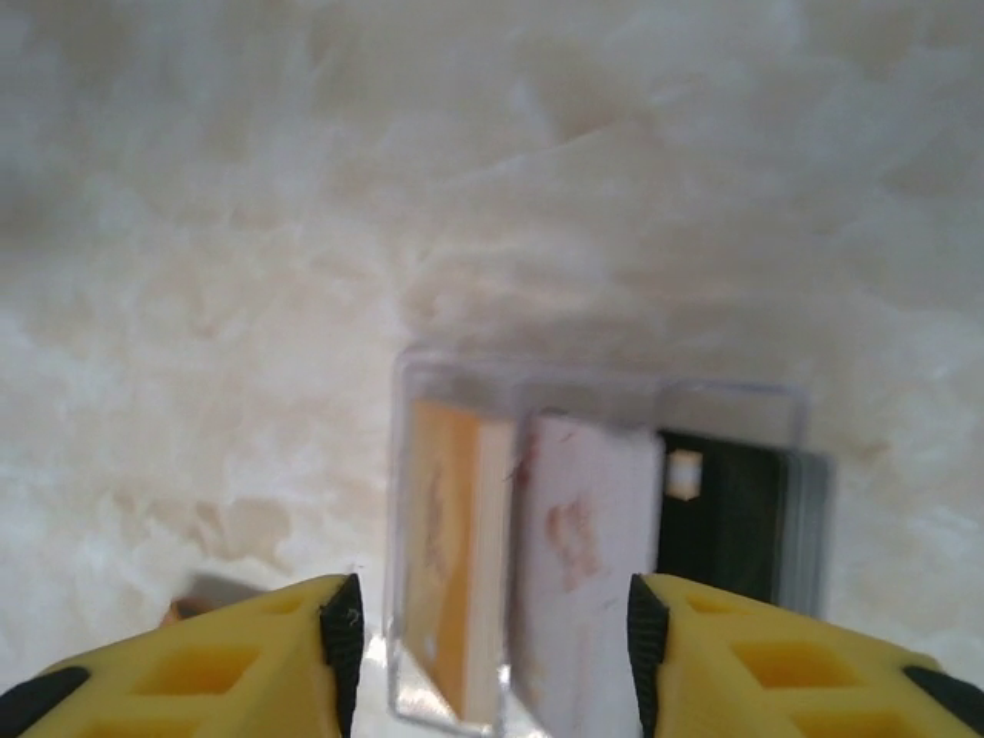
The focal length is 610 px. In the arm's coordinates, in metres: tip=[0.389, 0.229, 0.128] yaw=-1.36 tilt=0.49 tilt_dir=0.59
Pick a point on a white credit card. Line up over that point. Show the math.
White credit card: at (586, 521)
Spot straight below the gripper: (544, 506)
Error right in the picture ≈ 0.011 m
Error up in the picture ≈ -0.001 m
Picture right, in the arm's axes = (cos(yaw), sin(yaw)) = (cos(-1.36), sin(-1.36)) = (0.209, -0.978)
Picture up, in the arm's axes = (-sin(yaw), cos(yaw)) = (0.978, 0.209)
Move = error right × picture right + error up × picture up = 0.011 × (0.209, -0.978) + (-0.001) × (0.978, 0.209) = (0.001, -0.011) m
Target = tip + move = (0.389, 0.229) + (0.001, -0.011) = (0.390, 0.218) m
Distance to move = √(0.001² + (-0.011)²) = 0.011 m
Lined up before the move (within 0.02 m)? 0.011 < 0.02, so yes
